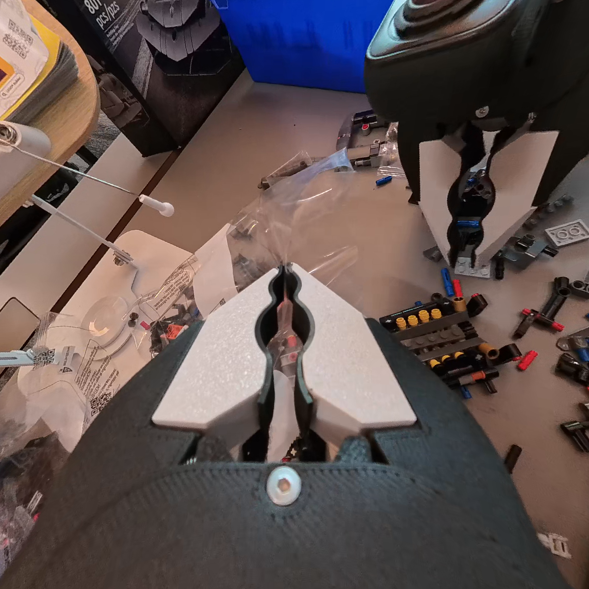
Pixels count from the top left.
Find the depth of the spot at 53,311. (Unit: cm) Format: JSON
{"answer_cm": 34.3}

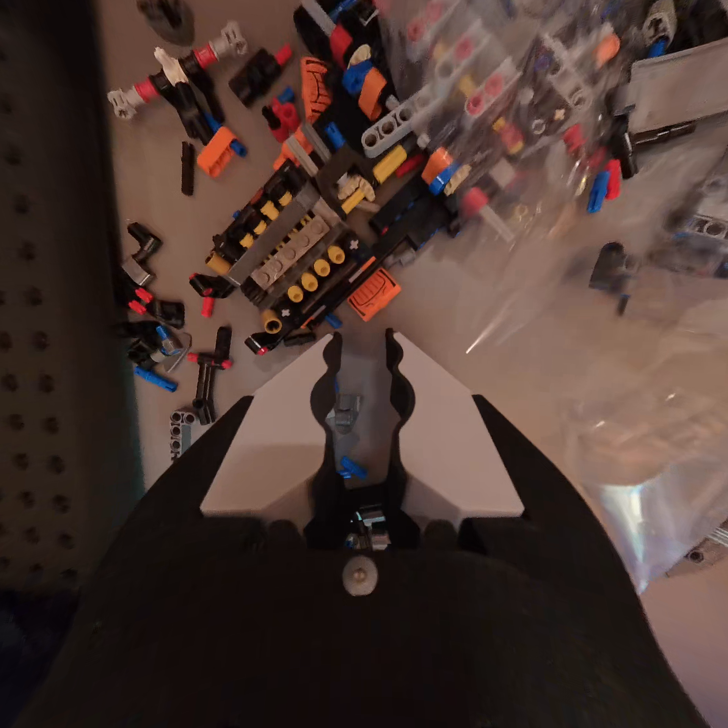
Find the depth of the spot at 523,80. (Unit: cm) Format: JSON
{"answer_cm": 11.2}

